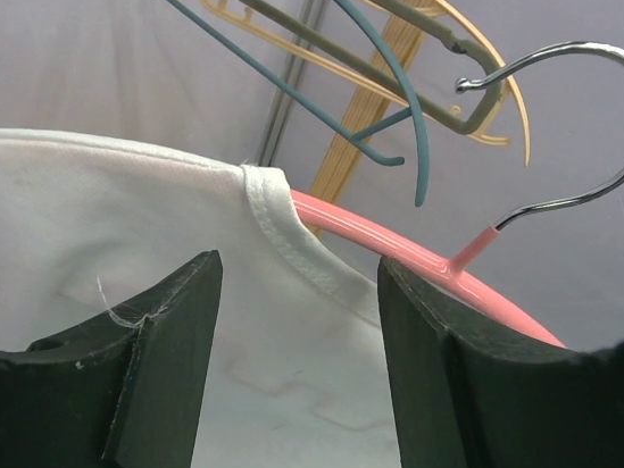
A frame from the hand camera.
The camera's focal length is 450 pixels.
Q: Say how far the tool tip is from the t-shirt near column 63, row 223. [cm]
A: 8.9 cm
